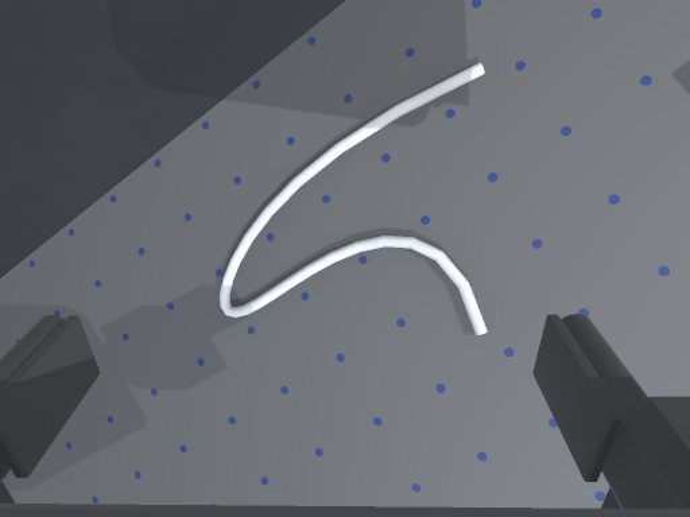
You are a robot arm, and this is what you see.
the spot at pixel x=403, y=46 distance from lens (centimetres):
19.9
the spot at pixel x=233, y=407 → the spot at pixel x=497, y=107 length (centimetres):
18.6
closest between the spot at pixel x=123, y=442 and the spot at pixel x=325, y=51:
spot at pixel x=325, y=51
